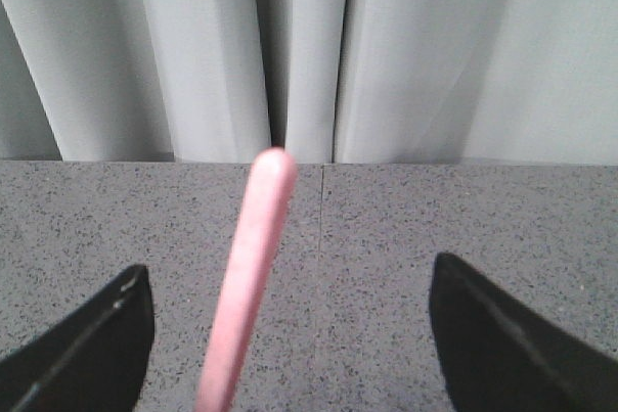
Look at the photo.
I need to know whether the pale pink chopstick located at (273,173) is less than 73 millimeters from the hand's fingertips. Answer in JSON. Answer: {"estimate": true}
